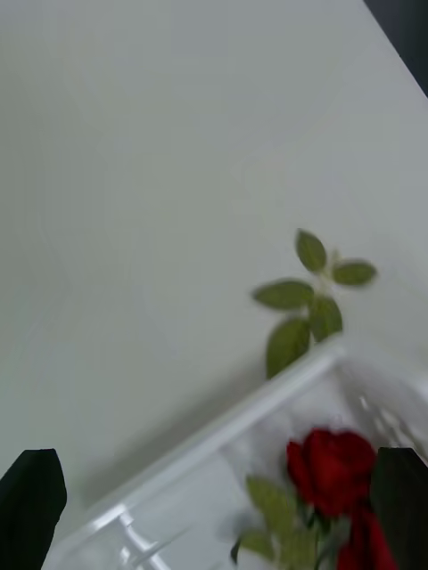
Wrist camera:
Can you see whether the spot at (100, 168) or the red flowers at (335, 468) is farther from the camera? spot at (100, 168)
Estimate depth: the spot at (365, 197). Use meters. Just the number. 0.357
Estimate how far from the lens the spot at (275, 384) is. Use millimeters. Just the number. 320
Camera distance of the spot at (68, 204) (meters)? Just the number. 0.354
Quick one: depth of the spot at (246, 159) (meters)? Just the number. 0.356
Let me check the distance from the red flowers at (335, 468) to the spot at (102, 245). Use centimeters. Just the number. 29.8
